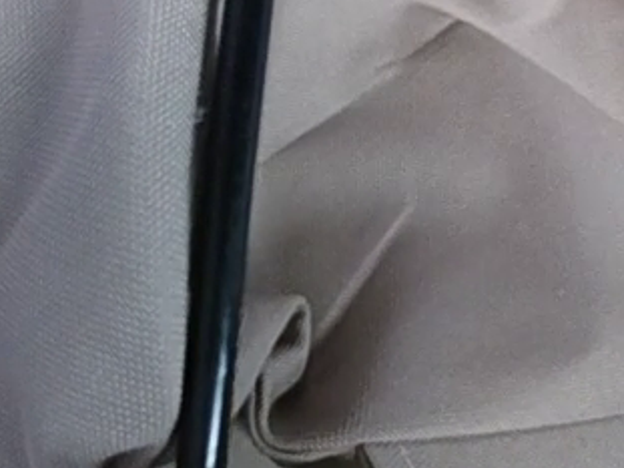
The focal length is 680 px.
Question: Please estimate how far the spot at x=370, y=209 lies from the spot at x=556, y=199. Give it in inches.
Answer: 1.7 in

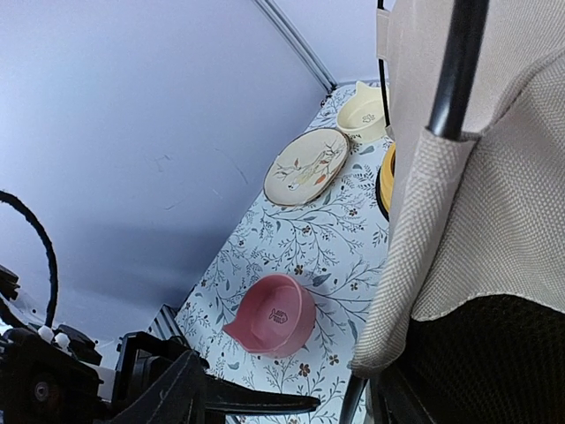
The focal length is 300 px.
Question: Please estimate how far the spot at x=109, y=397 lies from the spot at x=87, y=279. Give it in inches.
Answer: 22.1 in

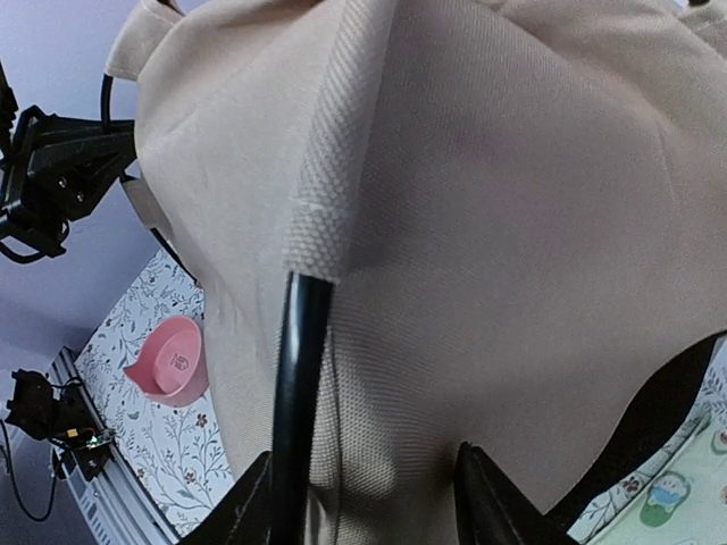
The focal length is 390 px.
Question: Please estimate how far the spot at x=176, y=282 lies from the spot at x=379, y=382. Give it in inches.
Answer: 24.6 in

